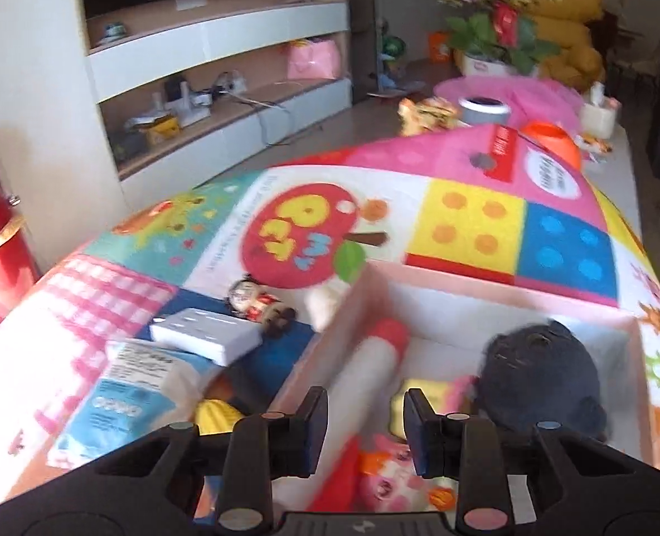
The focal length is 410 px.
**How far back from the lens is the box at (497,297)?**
25.9 cm

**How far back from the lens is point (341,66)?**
243.8 cm

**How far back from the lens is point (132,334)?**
34.6 cm

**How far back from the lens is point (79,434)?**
22.0 cm

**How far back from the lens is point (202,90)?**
202.1 cm

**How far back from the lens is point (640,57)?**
277.5 cm

